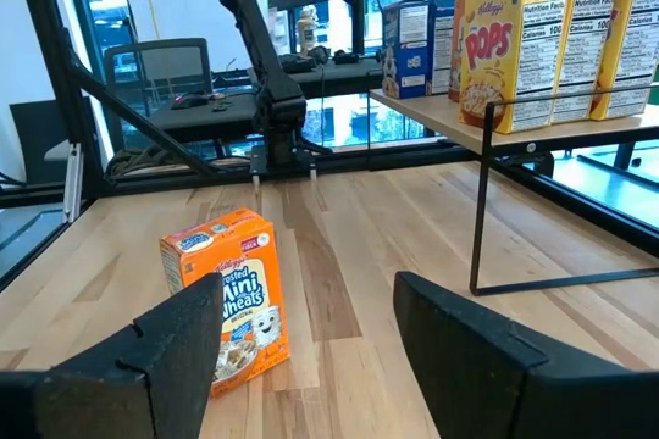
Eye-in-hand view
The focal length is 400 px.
Question: Does the part of the yellow box at 587,23 lie within pixel columns 0 to width / 2?
A. no B. yes
Answer: A.

Question: Should a centred tool travel away from or towards the left side of the frame to grab the yellow box at 587,23?
A. away from B. towards
Answer: A.

